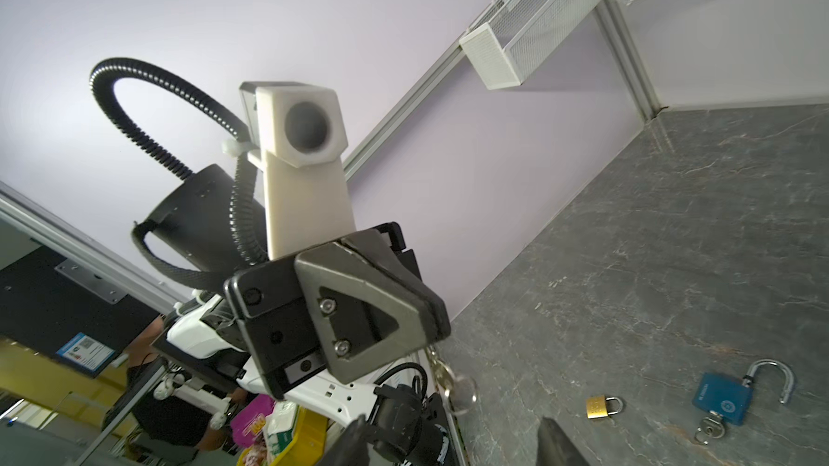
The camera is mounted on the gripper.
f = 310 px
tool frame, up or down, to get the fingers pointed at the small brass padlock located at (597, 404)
Down.
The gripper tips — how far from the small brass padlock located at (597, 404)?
About 36.6 cm.
